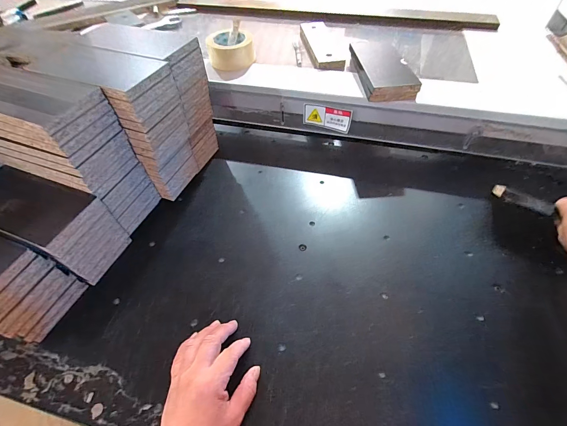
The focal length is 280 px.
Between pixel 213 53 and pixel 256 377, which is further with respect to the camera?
pixel 213 53

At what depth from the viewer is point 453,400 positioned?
0.34 m

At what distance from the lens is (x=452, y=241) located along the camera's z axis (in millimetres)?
480

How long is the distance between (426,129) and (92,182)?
0.59 metres

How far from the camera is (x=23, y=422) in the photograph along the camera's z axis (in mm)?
559

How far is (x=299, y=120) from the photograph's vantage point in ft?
2.04

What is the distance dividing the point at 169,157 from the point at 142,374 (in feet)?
1.07

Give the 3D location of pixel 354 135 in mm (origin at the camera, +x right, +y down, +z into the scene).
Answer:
(148, -162, 596)

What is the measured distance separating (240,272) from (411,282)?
0.27 m

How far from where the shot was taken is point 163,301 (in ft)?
1.40

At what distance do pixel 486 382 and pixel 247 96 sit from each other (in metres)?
0.63

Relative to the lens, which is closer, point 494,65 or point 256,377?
point 256,377

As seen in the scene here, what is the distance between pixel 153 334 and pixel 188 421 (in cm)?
14.0

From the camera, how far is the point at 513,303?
16.29 inches

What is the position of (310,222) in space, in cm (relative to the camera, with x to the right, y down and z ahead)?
(4.7, 1.6, 50.3)

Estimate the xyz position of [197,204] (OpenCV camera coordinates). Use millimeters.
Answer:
(-166, -16, 551)

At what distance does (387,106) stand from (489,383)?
1.522 feet

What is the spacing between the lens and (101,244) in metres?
0.44

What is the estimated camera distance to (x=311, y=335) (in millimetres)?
392

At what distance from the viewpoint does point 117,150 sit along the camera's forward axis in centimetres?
42.5

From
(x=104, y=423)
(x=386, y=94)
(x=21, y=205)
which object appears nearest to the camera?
(x=104, y=423)

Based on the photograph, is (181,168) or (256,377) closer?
(256,377)

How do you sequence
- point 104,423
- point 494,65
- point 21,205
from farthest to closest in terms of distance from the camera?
point 494,65 → point 21,205 → point 104,423
